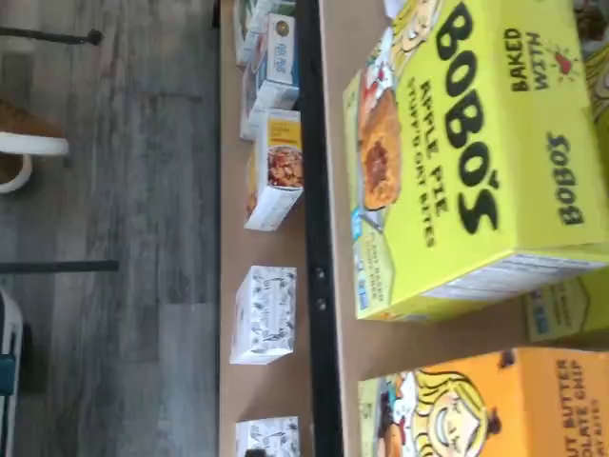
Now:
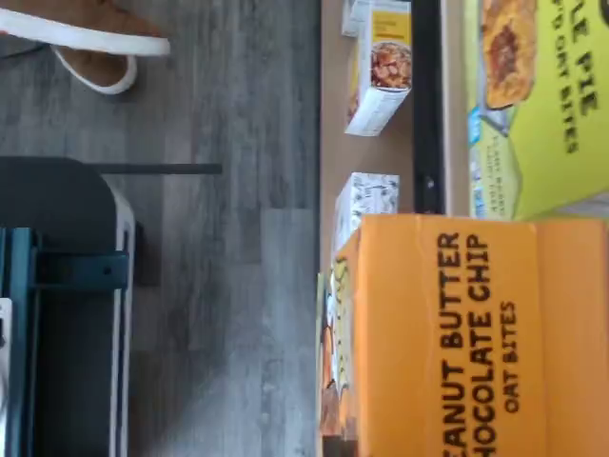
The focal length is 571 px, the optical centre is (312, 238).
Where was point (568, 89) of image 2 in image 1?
[426, 195]
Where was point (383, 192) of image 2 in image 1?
[282, 284]
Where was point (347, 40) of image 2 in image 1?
[245, 143]
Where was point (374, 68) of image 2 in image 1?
[271, 168]
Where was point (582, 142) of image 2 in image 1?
[438, 238]
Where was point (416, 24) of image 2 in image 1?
[304, 135]
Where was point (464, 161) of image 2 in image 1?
[349, 254]
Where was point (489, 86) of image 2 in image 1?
[366, 190]
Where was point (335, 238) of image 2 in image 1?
[235, 331]
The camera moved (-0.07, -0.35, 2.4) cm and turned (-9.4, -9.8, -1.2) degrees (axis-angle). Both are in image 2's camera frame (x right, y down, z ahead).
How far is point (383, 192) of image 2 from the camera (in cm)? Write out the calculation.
Match in image 1: (282, 284)
Lens distortion: small
With the camera's turn undone = (282, 284) rotated by (9.4, 9.8, 1.2) degrees = (380, 190)
Parallax in x = 380 − 383 = -3 px, too small to triangulate
Depth ≈ 78.4 cm
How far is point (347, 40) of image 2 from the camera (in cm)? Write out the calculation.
Match in image 1: (245, 143)
Lens distortion: small
With the camera's turn undone = (245, 143) rotated by (9.4, 9.8, 1.2) degrees = (346, 43)
Parallax in y = 43 − 40 = 3 px, too small to triangulate
Depth ≈ 101.0 cm
